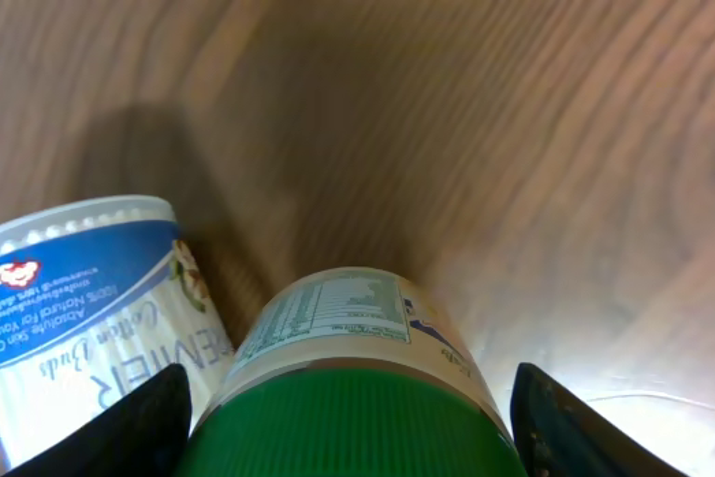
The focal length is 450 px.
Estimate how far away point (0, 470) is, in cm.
23.2
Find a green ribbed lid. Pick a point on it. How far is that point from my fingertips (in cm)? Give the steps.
Where the fingertips would meet: pixel (345, 406), depth ≈ 9.5 cm
Green ribbed lid: pixel (332, 429), depth ≈ 6.2 cm
Forward = object depth - fingertip depth = 6.2 - 9.5 = -3.3 cm
Right of the fingertips ≈ -0.2 cm
Down from the fingertips ≈ -0.9 cm
Straight-line distance = √(forward² + right² + down²) = √((-3.3)² + (-0.2)² + (-0.9)²) = 3.4 cm
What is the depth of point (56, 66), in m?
0.206
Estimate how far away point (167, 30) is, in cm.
19.0
